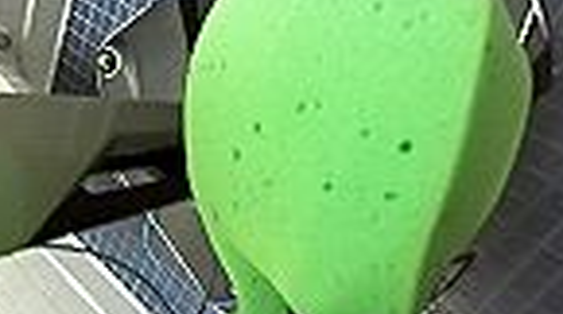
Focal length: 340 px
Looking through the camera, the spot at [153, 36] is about 22.8 in away.
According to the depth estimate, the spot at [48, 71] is 44.8 in from the camera.
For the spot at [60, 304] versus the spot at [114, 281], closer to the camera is the spot at [60, 304].
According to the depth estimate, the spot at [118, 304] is 41.9 in from the camera.
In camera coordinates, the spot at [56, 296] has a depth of 38.9 in.
